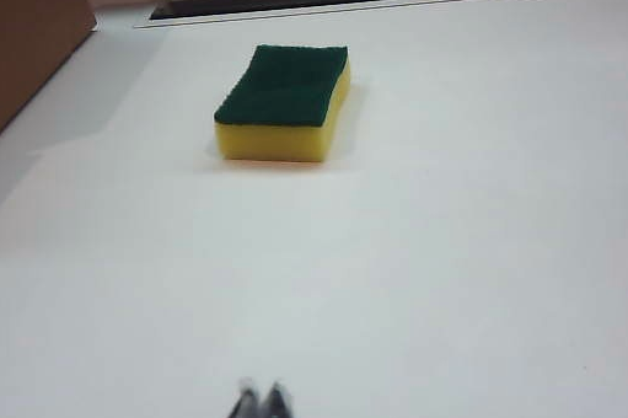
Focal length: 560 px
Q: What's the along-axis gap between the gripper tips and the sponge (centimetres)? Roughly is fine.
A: 25cm.
